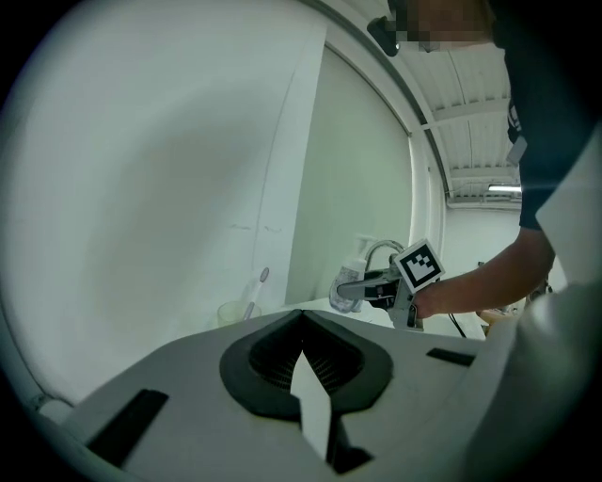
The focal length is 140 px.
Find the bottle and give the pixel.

<346, 274>

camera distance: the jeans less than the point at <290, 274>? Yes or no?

I don't see the jeans anywhere in the frame.

